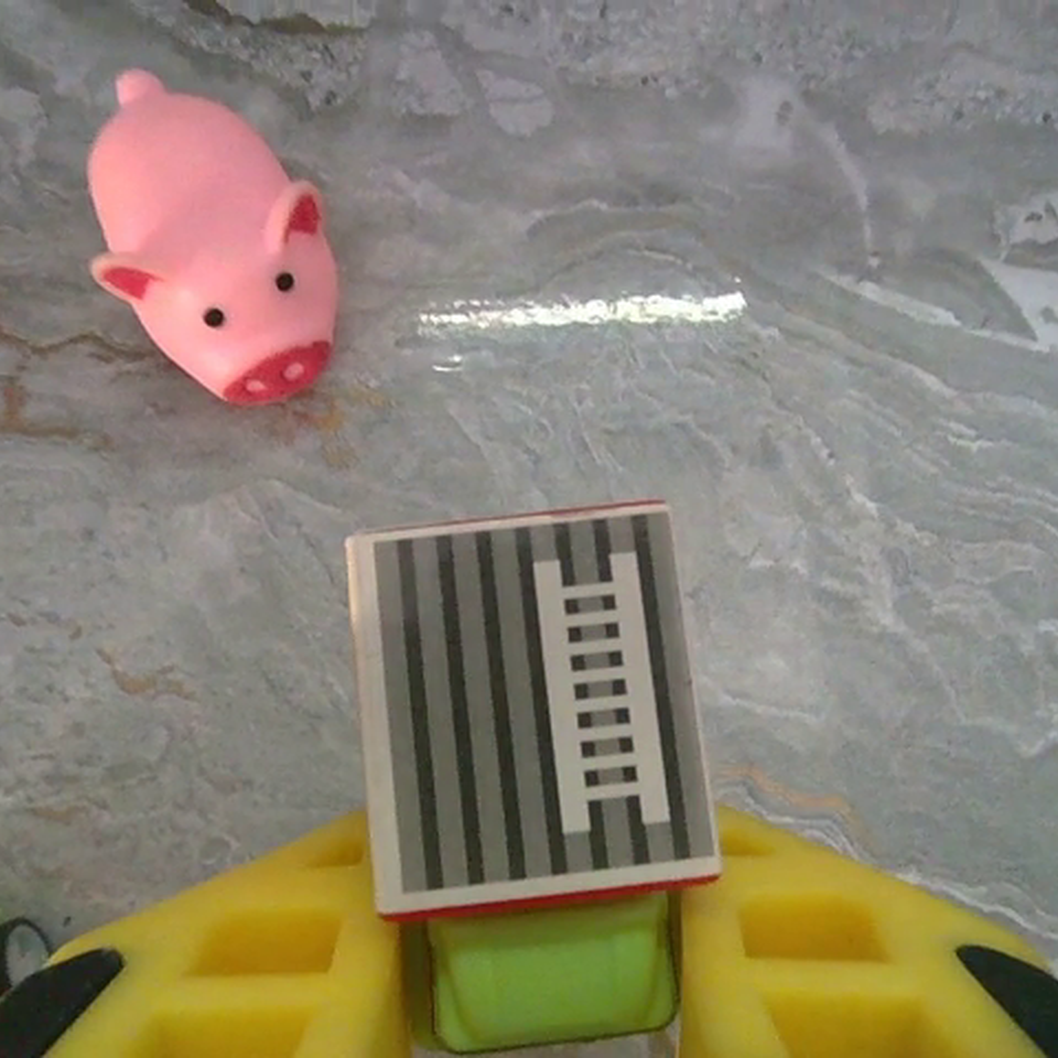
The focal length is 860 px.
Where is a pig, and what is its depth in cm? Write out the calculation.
Position in the image: (223, 265)
Edges: (99, 135), (329, 357)
Apparent size = sqrt((329 - 99)^2 + (357 - 135)^2) = 320 px
Real size ≈ 4.7 cm
Depth = focal length * real size / apparent size = 860 * 4.7 / 320 = 12.6 cm
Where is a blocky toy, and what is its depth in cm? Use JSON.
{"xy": [541, 882], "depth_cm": 6.5}
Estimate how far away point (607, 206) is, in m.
0.154
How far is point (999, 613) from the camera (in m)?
0.137
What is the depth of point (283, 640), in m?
0.131
